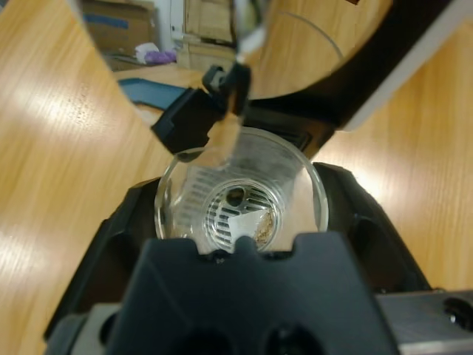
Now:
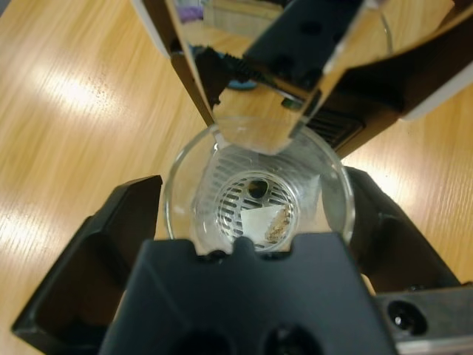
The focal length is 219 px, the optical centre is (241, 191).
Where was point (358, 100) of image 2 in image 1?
[295, 115]
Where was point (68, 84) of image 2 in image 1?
[49, 107]
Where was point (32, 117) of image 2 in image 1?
[15, 140]
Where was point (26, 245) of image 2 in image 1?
[11, 265]
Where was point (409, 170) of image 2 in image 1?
[376, 171]
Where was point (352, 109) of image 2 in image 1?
[294, 122]
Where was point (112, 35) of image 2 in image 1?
[91, 58]
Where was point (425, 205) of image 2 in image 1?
[392, 202]
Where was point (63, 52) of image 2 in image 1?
[44, 76]
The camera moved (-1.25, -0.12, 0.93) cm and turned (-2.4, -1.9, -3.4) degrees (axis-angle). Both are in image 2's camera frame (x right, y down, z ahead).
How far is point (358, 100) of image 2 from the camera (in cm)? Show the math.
Same point in image 1: (295, 115)
Lens distortion: small
Without the rotation = (295, 115) rotated by (2.4, 1.9, 3.4) degrees = (308, 107)
Shift in x = 308 - 358 = -50 px
Pixels from centre = 308 - 241 = 67 px
Depth = (focal length × move right - pixels from centre × move ahead) / shift = (219 × (-1.25) - 67 × 0.93) / (-50) = (-273.75 - 62.31) / (-50) = -336.06 / (-50) = 6.7 cm
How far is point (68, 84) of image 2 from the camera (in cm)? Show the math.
Same point in image 1: (49, 107)
Lens distortion: small
Without the rotation = (49, 107) rotated by (2.4, 1.9, 3.4) degrees = (64, 88)
Shift in x = 64 - 68 = -4 px, too small to triangulate
Estimated depth ≈ 22.0 cm
